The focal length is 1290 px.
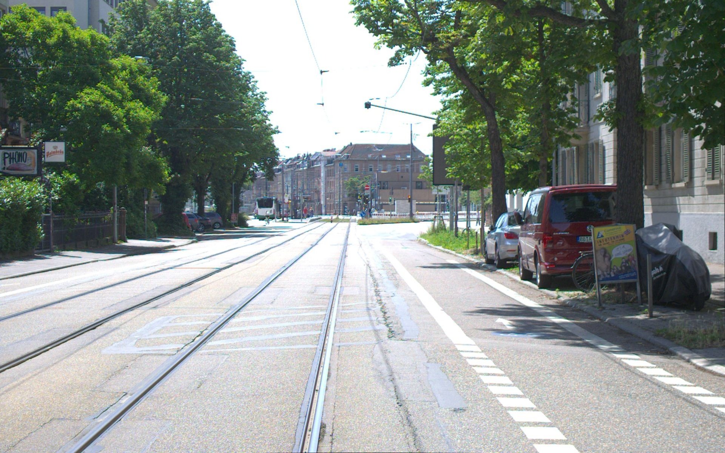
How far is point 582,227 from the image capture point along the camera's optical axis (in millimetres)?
24469

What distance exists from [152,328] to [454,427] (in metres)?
8.02

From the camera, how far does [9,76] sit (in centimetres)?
5835

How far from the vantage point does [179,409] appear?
978 cm

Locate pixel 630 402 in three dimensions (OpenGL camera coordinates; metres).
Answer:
(2.23, -1.49, -10.70)

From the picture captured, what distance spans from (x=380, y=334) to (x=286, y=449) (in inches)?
312

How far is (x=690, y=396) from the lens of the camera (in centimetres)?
1137

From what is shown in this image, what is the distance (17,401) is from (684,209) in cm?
2835

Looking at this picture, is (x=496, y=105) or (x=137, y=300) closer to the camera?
(x=137, y=300)

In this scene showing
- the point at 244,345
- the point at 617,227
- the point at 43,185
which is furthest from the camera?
the point at 43,185

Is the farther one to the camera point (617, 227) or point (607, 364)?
point (617, 227)

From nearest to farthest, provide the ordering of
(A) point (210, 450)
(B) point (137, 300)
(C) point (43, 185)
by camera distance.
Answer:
(A) point (210, 450) < (B) point (137, 300) < (C) point (43, 185)

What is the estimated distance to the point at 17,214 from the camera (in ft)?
136

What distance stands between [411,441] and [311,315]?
1041cm

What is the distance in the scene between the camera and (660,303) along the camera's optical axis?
18.4 metres

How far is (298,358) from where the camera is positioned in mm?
13349

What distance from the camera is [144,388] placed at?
11.1 meters

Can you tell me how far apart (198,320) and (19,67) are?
41.7 m

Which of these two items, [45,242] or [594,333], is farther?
[45,242]

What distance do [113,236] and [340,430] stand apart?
51.2 metres

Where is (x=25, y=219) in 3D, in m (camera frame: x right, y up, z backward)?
(-10.95, 0.09, -42.39)

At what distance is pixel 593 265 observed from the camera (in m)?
22.5

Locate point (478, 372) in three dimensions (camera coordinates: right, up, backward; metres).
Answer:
(1.14, -1.44, -12.44)
